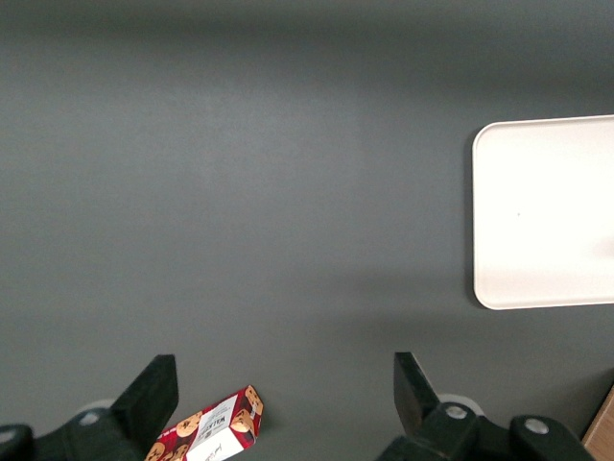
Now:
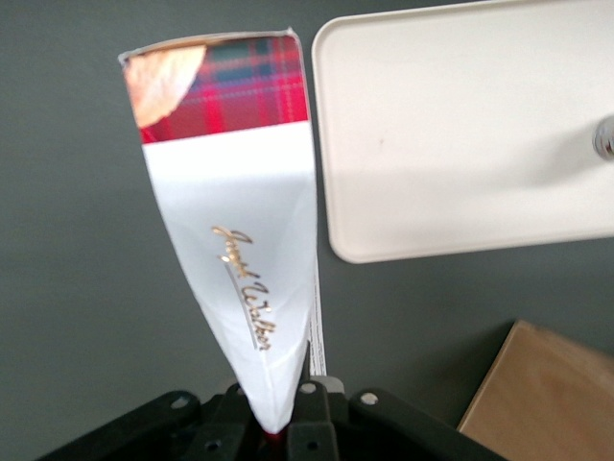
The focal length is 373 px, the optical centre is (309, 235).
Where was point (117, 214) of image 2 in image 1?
[304, 260]
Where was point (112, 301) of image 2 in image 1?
[288, 330]
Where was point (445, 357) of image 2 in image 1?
[561, 396]
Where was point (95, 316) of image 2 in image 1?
[272, 342]
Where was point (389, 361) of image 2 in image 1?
[513, 395]
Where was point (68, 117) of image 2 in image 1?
[279, 184]
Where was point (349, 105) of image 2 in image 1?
[497, 186]
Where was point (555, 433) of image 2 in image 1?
out of view
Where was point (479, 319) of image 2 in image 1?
[592, 364]
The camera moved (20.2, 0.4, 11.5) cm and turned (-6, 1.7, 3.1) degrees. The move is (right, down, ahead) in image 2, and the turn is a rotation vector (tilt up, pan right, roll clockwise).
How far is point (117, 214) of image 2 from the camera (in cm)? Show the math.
Same point in image 1: (304, 260)
Lens distortion: small
With the camera's turn undone = (304, 260) rotated by (6, -1.7, -3.1) degrees = (293, 221)
Parallax in x = 293 − 117 = 176 px
Pixels from centre = 293 − 309 = -16 px
Depth = (focal length × move right − pixels from centre × move ahead) ÷ parallax = (373 × 20.2 − (-16) × 11.5) ÷ 176 = (7534.6 − (-184)) ÷ 176 = 7718.6 ÷ 176 = 43.9 cm
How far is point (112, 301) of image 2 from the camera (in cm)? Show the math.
Same point in image 1: (288, 330)
Lens distortion: small
With the camera's turn undone = (288, 330) rotated by (6, -1.7, -3.1) degrees = (281, 291)
Parallax in x = 281 − 112 = 169 px
Pixels from centre = 281 − 309 = -28 px
Depth = (focal length × move right − pixels from centre × move ahead) ÷ parallax = (373 × 20.2 − (-28) × 11.5) ÷ 169 = (7534.6 − (-322)) ÷ 169 = 7856.6 ÷ 169 = 46.5 cm
